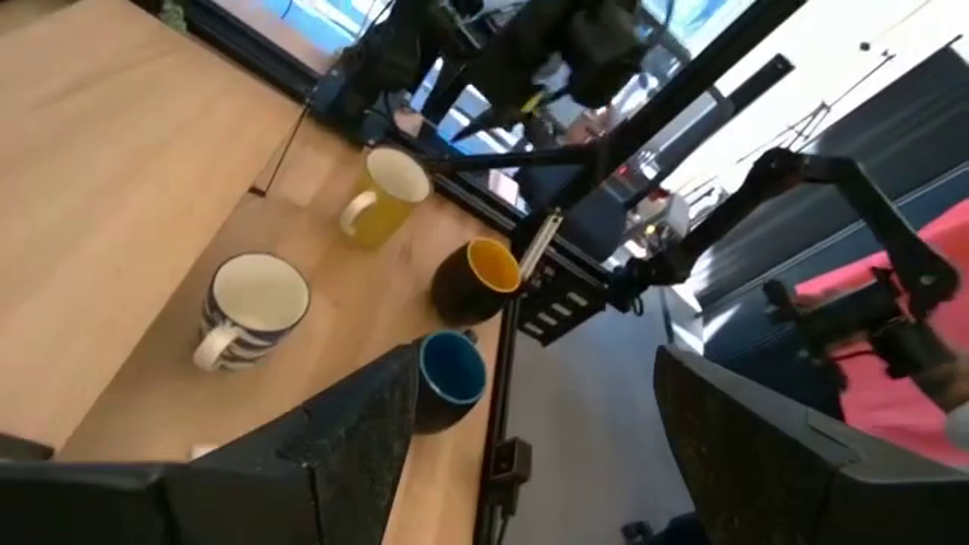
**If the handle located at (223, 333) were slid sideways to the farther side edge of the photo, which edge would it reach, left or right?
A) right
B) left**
A

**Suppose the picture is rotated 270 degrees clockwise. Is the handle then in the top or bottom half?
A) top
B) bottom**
B

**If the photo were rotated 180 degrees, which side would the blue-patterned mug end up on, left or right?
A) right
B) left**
A

